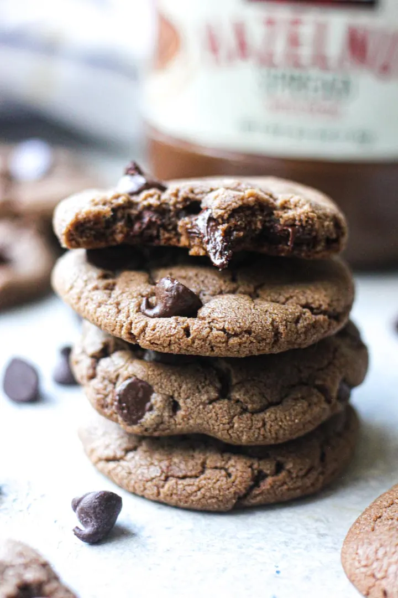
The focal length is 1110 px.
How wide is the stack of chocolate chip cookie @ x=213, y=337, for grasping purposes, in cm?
Maybe 6.4 cm.

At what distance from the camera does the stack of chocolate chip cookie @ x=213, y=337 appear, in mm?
It's about 233 mm away.

